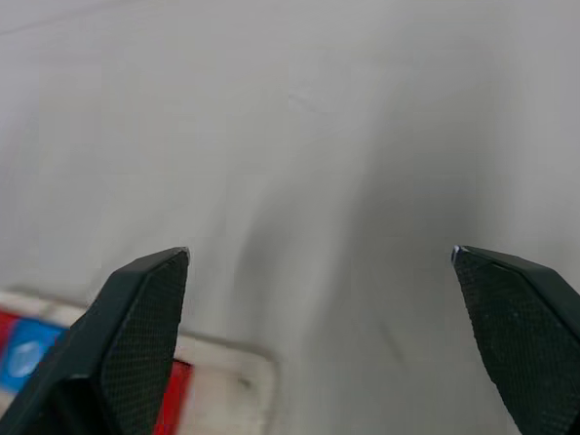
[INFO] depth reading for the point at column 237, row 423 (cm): 13
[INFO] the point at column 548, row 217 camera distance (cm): 12
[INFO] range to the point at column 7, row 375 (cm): 16
